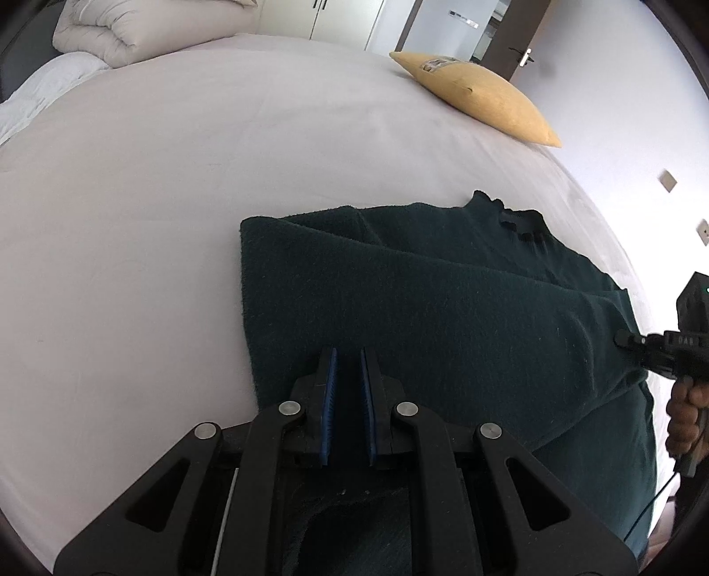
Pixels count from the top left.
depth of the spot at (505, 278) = 0.177 m
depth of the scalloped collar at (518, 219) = 0.254 m
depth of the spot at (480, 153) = 0.375 m
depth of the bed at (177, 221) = 0.148 m
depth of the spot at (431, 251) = 0.183 m
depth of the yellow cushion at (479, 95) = 0.464 m
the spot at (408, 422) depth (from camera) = 0.067 m
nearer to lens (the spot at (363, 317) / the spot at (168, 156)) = the spot at (363, 317)
